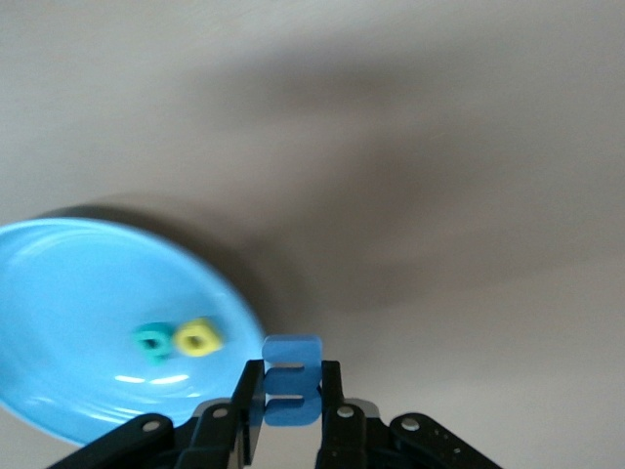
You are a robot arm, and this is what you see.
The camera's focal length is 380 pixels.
Could you figure out which of the blue letter at column 291, row 379 and the blue plate at column 68, row 294 is farther away? Answer in a sentence.
Of the blue letter at column 291, row 379 and the blue plate at column 68, row 294, the one sitting further away is the blue plate.
what is distance between the blue plate at column 68, row 294 and the blue letter at column 291, row 379
Answer in a sentence.
The estimated distance from the blue letter at column 291, row 379 to the blue plate at column 68, row 294 is 16.9 cm.
Has the spot at pixel column 438, row 362 got more than 50 cm of space between it and the camera?
No
Is the spot at pixel column 502, row 139 nearer the camera than the spot at pixel column 20, row 362 is?
Yes
Range to the spot at pixel column 589, row 428? Answer in a sentence.
The camera sees the spot at pixel column 589, row 428 at a depth of 27.6 cm.
Please estimate how far the spot at pixel column 554, row 302 lies from the spot at pixel column 438, row 362. Answer in a sentence.
The spot at pixel column 554, row 302 and the spot at pixel column 438, row 362 sit about 8.0 cm from each other.
